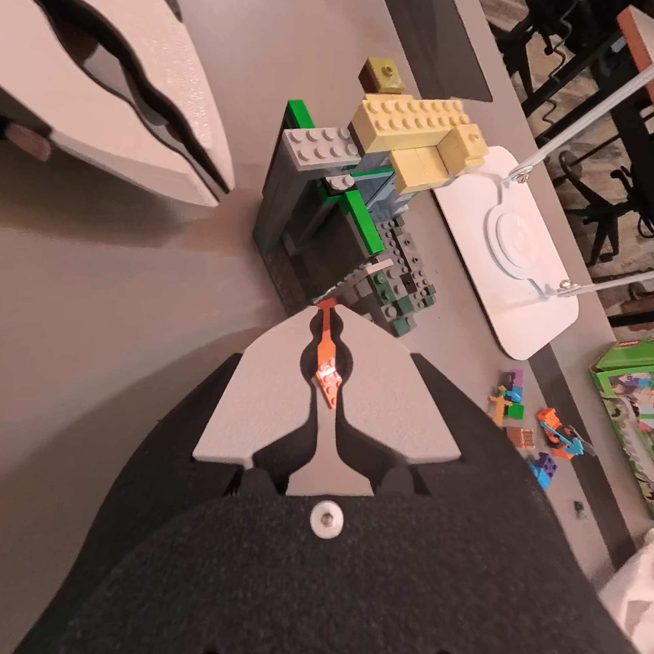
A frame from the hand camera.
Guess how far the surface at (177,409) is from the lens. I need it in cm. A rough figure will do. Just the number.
8
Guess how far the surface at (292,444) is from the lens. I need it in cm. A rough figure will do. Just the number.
7
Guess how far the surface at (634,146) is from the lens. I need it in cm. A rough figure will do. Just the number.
106
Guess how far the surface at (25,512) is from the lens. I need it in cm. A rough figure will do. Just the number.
12
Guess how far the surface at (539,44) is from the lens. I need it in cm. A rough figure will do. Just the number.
216
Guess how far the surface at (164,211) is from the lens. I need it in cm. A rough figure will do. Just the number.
17
